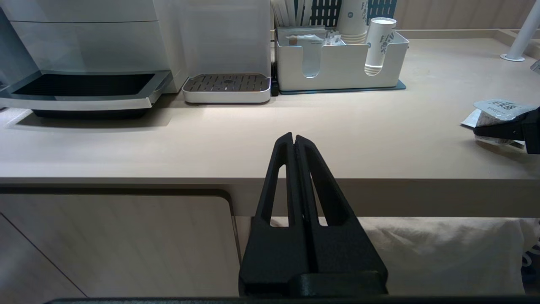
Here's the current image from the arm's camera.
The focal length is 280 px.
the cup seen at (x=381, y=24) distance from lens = 0.56 meters.
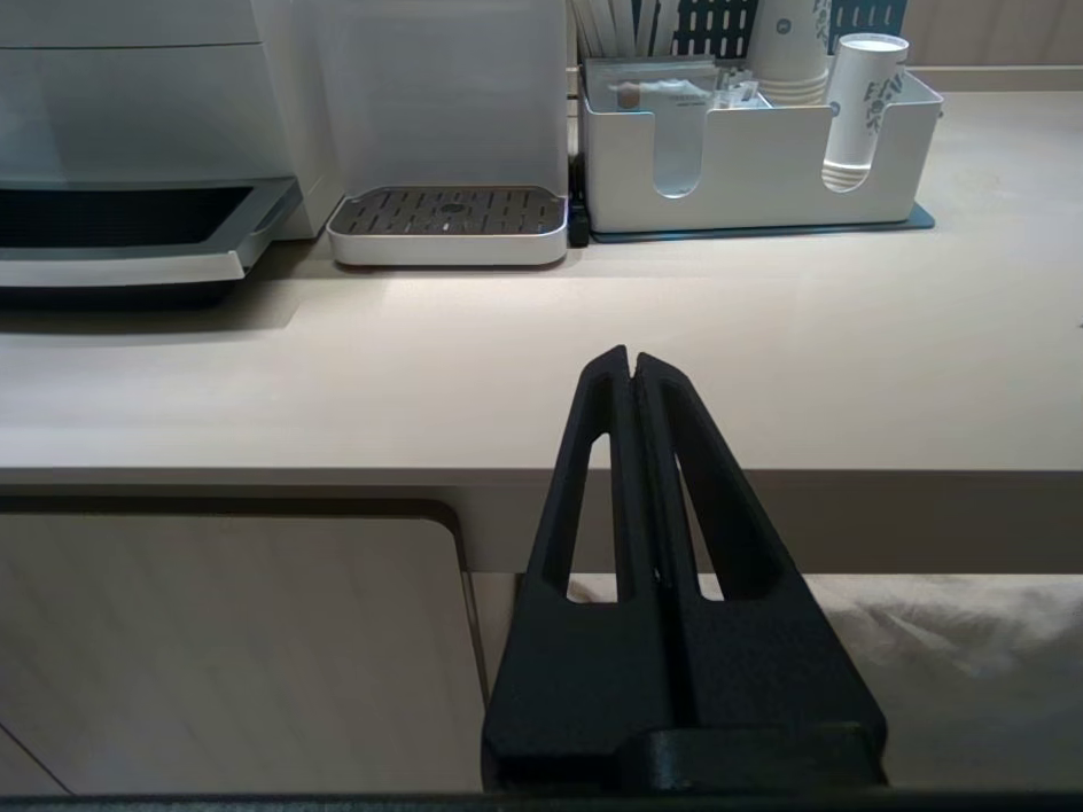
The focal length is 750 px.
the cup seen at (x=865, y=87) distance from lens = 0.57 meters.
